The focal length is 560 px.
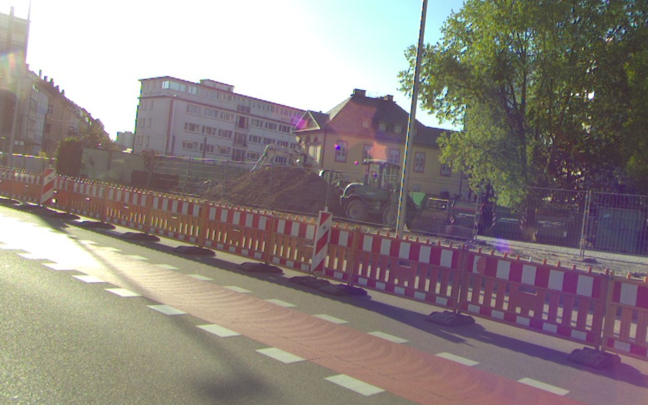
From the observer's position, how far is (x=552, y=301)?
33.6ft

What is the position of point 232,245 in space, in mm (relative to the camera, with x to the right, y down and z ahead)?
(-2231, 1029, 14493)

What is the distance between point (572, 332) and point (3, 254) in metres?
8.73

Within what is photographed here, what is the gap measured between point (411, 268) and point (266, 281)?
158 inches

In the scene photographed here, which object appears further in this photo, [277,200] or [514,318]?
[277,200]

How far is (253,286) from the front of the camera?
9.34 m

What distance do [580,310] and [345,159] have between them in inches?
2503

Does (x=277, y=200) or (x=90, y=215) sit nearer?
(x=90, y=215)

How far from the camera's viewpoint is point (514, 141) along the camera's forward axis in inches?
1444

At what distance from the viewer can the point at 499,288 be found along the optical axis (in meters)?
11.1

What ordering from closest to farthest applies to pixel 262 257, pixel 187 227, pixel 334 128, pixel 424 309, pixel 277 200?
pixel 424 309 → pixel 262 257 → pixel 187 227 → pixel 277 200 → pixel 334 128

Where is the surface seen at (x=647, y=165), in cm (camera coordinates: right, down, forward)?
(1737, -194, 2802)

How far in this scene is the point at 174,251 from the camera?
12.5 m

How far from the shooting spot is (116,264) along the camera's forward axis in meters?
9.94

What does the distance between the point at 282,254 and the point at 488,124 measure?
91.4ft

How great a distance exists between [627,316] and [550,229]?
19189 mm

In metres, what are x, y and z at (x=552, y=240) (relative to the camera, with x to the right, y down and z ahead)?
(11.70, 1.89, 27.39)

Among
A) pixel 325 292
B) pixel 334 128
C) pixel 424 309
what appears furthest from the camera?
pixel 334 128

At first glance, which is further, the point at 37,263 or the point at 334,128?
the point at 334,128

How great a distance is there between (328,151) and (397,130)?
989cm

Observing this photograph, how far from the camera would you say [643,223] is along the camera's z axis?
2713cm

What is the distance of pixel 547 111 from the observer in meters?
48.5

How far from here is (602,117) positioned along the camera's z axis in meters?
40.6
